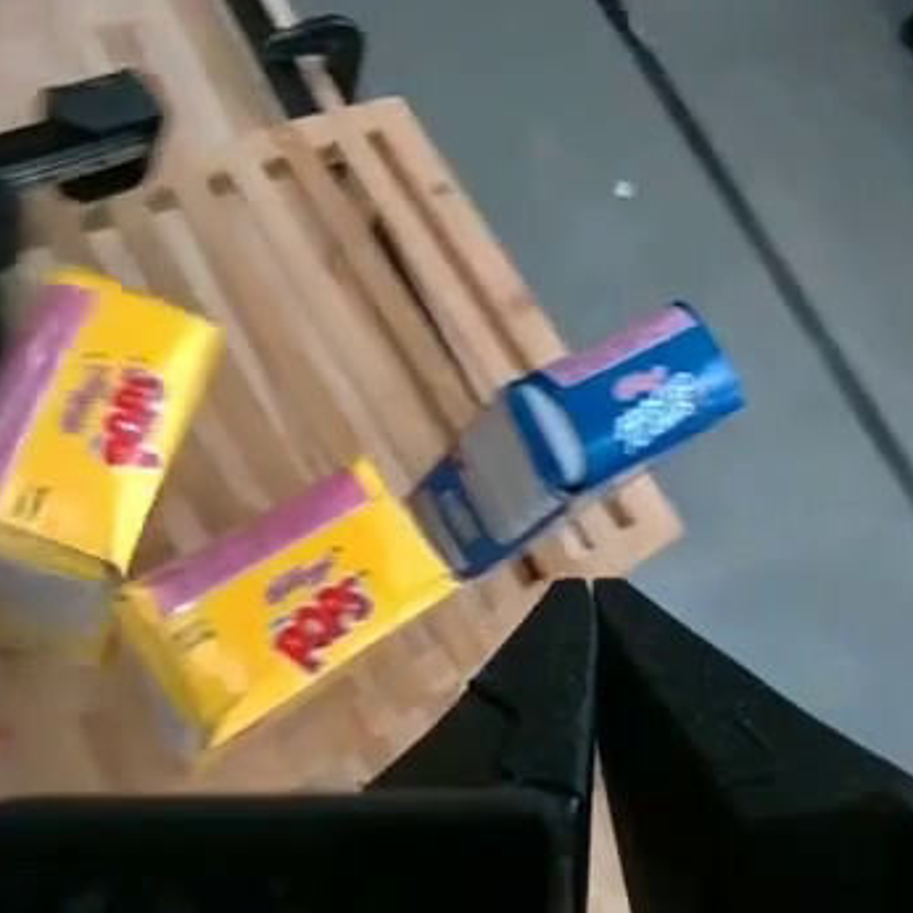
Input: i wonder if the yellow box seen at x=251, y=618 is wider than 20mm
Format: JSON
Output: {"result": true}
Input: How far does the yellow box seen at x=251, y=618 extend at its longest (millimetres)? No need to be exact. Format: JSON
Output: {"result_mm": 68}
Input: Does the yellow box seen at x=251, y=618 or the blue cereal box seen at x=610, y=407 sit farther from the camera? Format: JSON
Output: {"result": "blue cereal box"}
